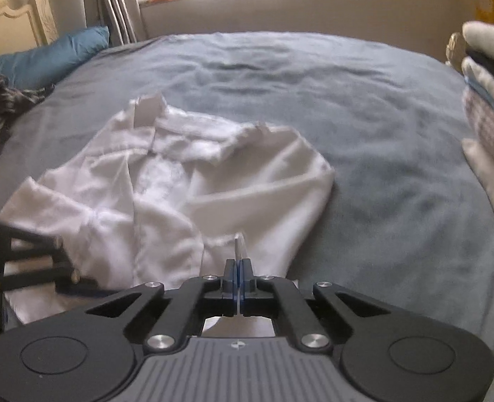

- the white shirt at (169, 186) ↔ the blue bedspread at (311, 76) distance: 38 cm
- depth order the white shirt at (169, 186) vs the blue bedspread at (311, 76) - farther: the blue bedspread
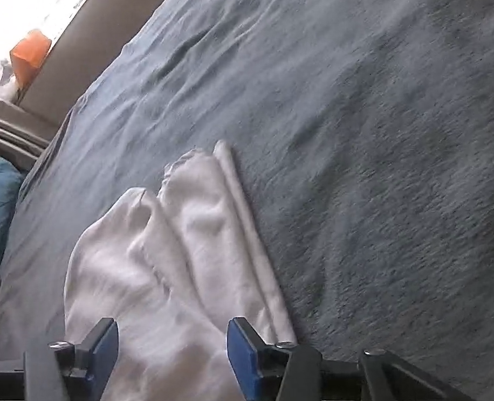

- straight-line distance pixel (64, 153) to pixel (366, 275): 80 cm
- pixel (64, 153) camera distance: 83 cm
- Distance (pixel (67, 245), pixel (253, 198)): 36 cm
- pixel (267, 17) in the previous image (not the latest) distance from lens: 127 cm
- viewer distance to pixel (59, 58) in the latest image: 152 cm
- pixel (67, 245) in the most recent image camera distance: 52 cm
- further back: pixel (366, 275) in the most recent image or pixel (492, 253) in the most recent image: pixel (366, 275) in the most recent image
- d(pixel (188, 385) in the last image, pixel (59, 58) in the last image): 167 cm
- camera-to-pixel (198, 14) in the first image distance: 133 cm
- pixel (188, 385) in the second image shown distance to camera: 21 cm
